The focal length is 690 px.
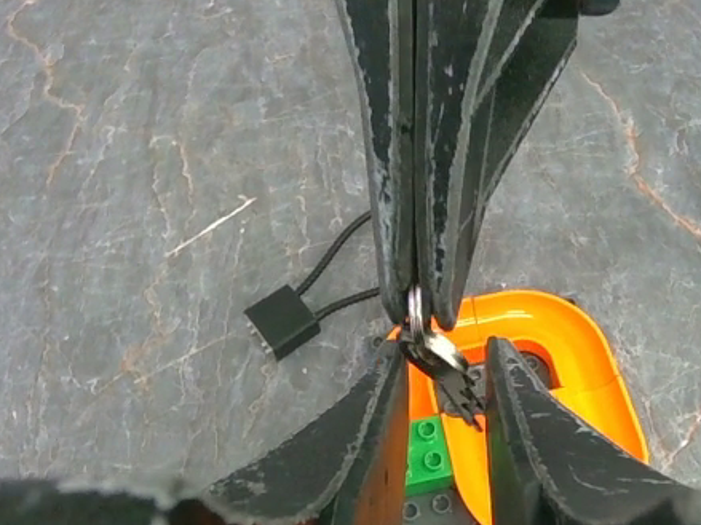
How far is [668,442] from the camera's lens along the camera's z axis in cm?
34.5

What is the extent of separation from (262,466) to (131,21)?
605mm

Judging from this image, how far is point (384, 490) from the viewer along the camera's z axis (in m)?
0.097

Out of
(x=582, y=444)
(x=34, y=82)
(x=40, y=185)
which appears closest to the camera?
(x=582, y=444)

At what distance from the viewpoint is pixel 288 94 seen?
54.1 cm

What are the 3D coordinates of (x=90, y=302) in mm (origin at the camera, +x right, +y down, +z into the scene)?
(-158, 25, 453)

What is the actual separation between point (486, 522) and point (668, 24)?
433 mm

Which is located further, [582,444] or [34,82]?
[34,82]

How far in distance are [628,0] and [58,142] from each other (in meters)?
0.466

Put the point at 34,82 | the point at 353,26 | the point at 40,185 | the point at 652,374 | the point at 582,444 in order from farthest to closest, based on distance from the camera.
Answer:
the point at 34,82
the point at 40,185
the point at 652,374
the point at 353,26
the point at 582,444

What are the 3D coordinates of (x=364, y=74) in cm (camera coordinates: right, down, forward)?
(0.3, -3.0, 11.1)

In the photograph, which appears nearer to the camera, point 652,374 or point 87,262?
point 652,374

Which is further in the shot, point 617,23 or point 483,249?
point 617,23

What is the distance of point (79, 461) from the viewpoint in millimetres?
393

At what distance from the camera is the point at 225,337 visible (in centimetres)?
42.4

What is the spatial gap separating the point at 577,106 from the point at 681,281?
16.4cm

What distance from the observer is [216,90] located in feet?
1.817

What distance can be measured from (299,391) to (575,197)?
0.716 feet

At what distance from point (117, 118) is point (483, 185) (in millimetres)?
471

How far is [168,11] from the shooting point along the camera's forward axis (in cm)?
62.1

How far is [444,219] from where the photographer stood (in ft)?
0.372

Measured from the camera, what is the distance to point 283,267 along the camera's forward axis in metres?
0.447

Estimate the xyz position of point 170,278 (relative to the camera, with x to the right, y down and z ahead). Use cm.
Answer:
(-11.1, 1.0, 45.5)
